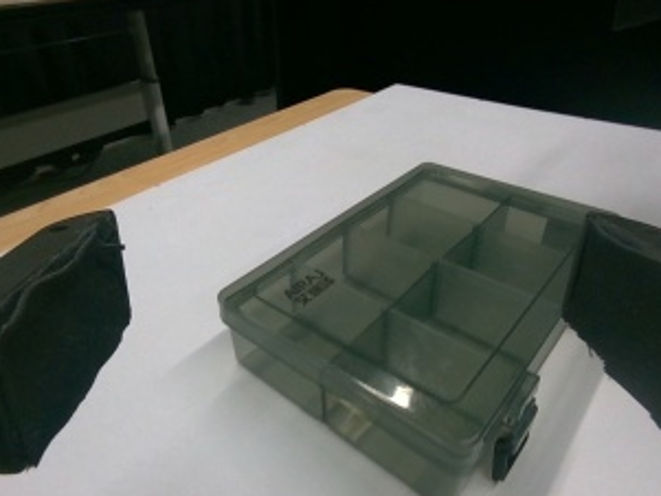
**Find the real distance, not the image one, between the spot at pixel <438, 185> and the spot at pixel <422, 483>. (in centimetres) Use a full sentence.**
Measured in 3D, the distance from the spot at pixel <438, 185> to the spot at pixel <422, 483> is 20.8 centimetres.

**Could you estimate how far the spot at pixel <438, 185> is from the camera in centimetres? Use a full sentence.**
The estimated depth of the spot at pixel <438, 185> from the camera is 33.9 centimetres.

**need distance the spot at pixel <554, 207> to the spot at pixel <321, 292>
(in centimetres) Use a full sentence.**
A string stretched from the spot at pixel <554, 207> to the spot at pixel <321, 292> would measure 16.6 centimetres.

